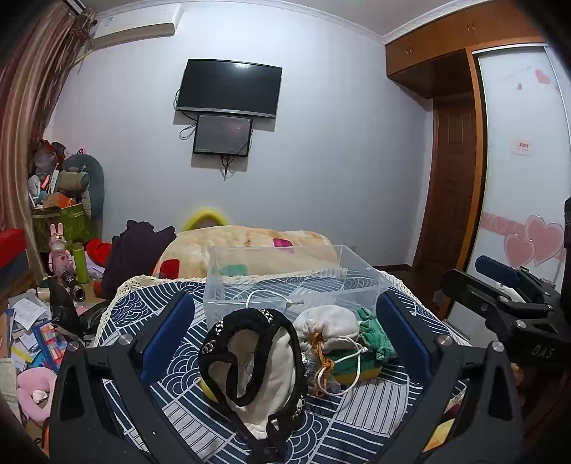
Pick the nearer of the spot at <195, 328> and the spot at <303, 360>.
=> spot at <303, 360>
what depth is the spot at <248, 201> at
(in metres) Leave out the unit.
=> 1.610
Could you check which is nearer to the camera, the spot at <221, 409> or the spot at <257, 108>?
=> spot at <221, 409>
Say how far the spot at <195, 328> is from the spot at <122, 106>. (in metres) Leave out the unit.
=> 1.768
Report the point-to-point distance between the spot at <303, 360> and the spot at <248, 201>. (in metres) Leave out the unit.
=> 1.493
what is distance of the spot at <193, 141> to the camera
(in metres) Leave out the unit.
=> 1.375
